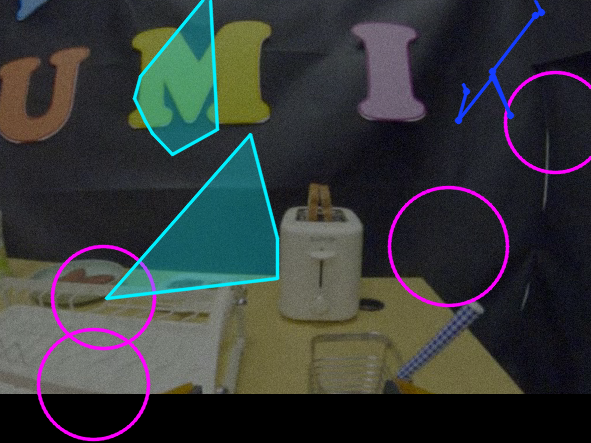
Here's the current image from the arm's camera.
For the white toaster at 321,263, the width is 113mm.
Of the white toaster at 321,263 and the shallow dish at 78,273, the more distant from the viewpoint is the shallow dish.
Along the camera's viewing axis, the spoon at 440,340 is 223mm out.
